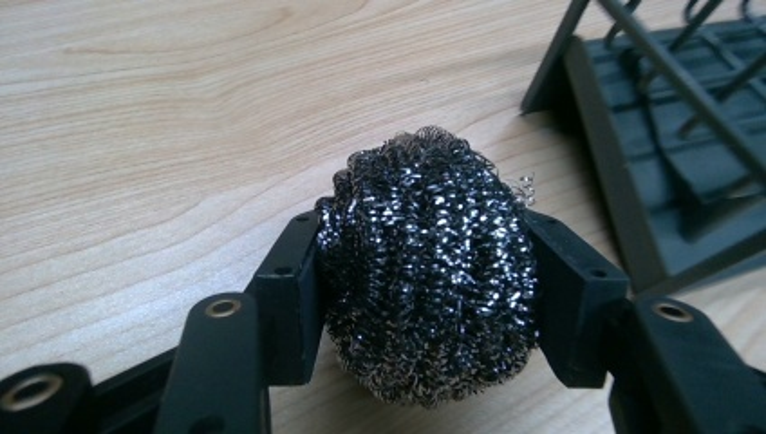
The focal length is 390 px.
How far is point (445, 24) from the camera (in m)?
0.201
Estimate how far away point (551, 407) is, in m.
0.118
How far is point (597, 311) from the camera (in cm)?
6.8
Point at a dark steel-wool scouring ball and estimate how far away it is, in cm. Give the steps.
Location: (427, 259)
Opposite edges: (327, 279), (532, 255)
Apparent size = √((532 - 327)² + (279 - 255)²) = 206 px
Actual size ≈ 4.1 cm
Distance = focal length × actual size / apparent size = 390 × 4.1 / 206 = 7.8 cm
